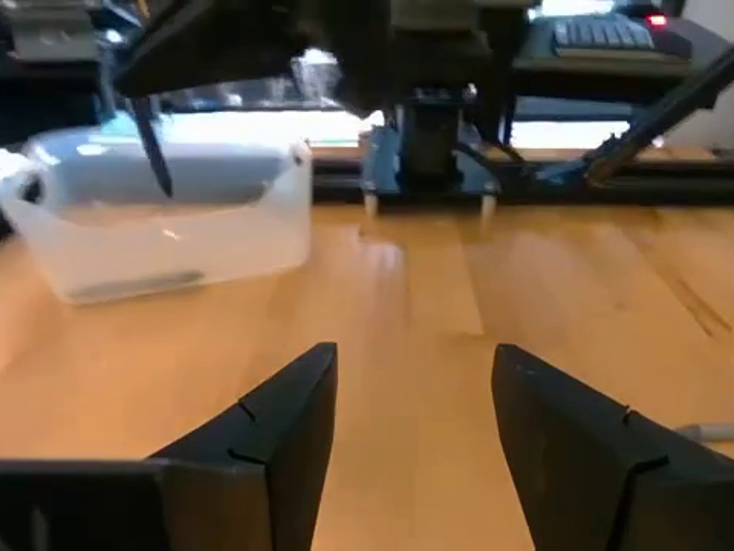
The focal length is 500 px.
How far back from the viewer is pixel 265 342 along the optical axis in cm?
30.4

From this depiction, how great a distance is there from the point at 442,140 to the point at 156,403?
0.314m

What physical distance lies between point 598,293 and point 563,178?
151 millimetres

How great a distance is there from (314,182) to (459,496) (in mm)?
326

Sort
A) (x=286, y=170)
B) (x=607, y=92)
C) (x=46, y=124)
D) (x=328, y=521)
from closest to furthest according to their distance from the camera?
(x=328, y=521)
(x=286, y=170)
(x=607, y=92)
(x=46, y=124)

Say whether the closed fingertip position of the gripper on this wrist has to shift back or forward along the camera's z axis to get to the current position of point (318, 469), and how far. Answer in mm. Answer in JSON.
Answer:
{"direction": "back", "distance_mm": 25}

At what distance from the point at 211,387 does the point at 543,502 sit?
22.4 centimetres

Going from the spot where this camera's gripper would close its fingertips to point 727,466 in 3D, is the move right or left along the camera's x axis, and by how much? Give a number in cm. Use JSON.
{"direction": "right", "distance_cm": 3.2}

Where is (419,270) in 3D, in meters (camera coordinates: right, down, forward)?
(0.039, -0.004, 0.370)

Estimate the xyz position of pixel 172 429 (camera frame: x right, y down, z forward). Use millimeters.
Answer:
(-98, 77, 248)

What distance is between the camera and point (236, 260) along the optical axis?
13.90 inches

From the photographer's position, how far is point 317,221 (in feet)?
1.445

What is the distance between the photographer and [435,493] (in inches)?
8.50

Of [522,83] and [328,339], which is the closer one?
[328,339]

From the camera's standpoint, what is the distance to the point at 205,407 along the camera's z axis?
0.260 m

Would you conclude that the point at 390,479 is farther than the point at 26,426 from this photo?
No

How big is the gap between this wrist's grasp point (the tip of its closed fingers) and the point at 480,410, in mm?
161

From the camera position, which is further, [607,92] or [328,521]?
[607,92]

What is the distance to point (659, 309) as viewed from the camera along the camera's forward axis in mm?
325

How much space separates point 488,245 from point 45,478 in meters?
0.387

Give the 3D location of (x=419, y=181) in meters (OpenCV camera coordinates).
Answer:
(0.048, -0.085, 0.448)

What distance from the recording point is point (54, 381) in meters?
0.277

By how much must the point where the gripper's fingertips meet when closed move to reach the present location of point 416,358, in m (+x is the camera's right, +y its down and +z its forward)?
(0.017, 0.029, 0.181)

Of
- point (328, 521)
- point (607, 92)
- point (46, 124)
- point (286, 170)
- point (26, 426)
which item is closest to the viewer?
point (328, 521)

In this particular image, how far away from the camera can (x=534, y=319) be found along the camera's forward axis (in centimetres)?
31.9

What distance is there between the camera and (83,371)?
283 mm

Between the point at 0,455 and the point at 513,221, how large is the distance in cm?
38.8
